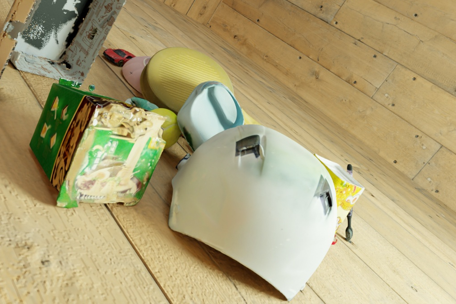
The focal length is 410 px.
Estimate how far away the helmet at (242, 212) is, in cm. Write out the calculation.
Edges: (177, 164), (326, 255)
Actual size across the line of sight ~ 23.2 cm
Apparent size = sqrt((326 - 177)**2 + (255 - 164)**2) = 175 px
Distance = focal length * actual size / apparent size = 410 * 23.2 / 175 = 54.4 cm
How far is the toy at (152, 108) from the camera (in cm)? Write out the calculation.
Edges: (128, 99), (181, 135)
Actual size across the line of sight ~ 11.4 cm
Apparent size = sqrt((181 - 128)**2 + (135 - 99)**2) = 64 px
Distance = focal length * actual size / apparent size = 410 * 11.4 / 64 = 73.0 cm
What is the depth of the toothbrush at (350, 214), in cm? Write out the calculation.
Edges: (349, 163), (349, 242)
Actual size across the line of sight ~ 14.4 cm
Apparent size = 242 - 163 = 79 px
Distance = focal length * actual size / apparent size = 410 * 14.4 / 79 = 74.7 cm
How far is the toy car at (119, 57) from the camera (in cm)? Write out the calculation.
Edges: (102, 53), (135, 56)
Actual size across the line of sight ~ 7.7 cm
Apparent size = sqrt((135 - 102)**2 + (56 - 53)**2) = 33 px
Distance = focal length * actual size / apparent size = 410 * 7.7 / 33 = 95.7 cm
